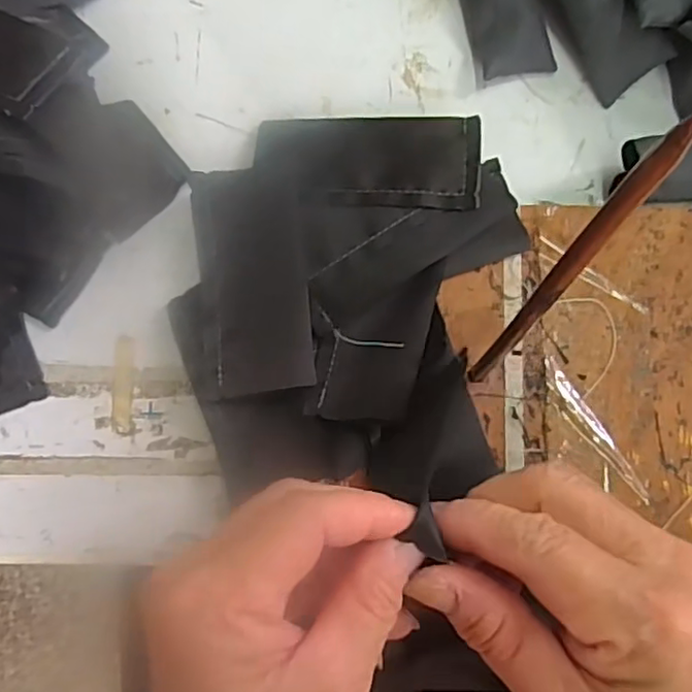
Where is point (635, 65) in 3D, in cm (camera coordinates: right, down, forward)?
(15.4, -14.8, 34.3)

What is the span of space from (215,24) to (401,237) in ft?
0.562

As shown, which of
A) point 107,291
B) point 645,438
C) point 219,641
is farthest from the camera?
point 107,291

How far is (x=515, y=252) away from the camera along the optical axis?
0.330m

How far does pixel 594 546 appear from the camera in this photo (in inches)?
6.99

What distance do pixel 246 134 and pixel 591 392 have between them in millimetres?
228

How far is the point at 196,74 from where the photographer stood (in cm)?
36.9

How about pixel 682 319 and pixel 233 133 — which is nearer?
pixel 682 319

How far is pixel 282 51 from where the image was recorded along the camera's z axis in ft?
1.220

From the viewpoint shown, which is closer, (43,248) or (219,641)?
(219,641)

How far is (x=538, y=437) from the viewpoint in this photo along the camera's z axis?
315mm

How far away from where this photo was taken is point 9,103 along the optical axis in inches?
11.99

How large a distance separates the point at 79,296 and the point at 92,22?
0.505 ft

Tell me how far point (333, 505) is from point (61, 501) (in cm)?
20.9

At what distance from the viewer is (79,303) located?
0.347m

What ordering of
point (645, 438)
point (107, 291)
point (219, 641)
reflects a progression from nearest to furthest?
point (219, 641)
point (645, 438)
point (107, 291)

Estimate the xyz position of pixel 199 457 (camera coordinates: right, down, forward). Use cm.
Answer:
(-7.3, 5.7, 33.4)

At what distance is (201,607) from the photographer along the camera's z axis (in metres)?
0.157

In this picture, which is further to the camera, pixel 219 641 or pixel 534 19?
pixel 534 19

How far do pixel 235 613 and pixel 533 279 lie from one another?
23.2 cm

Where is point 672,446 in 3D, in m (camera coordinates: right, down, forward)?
(0.162, 0.050, 0.313)

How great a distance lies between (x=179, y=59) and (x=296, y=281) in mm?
152

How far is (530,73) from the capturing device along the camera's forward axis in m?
0.360
